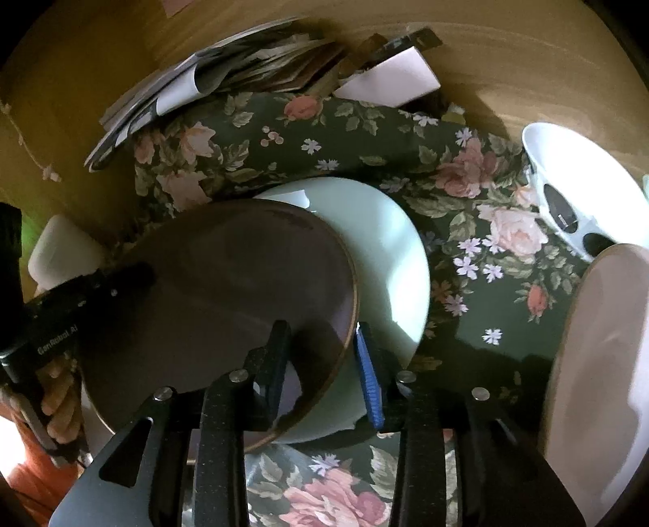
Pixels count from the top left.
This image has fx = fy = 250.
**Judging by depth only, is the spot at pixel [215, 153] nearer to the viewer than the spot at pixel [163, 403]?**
No.

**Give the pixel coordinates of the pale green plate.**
[390, 260]

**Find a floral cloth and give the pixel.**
[467, 227]

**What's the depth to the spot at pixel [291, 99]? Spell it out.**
Twelve centimetres.

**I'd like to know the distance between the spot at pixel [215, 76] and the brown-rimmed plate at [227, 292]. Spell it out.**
Fourteen centimetres.

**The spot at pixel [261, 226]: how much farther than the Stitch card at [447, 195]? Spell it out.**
No Stitch card in this image.

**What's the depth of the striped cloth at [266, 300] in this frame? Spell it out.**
Striped cloth not found.

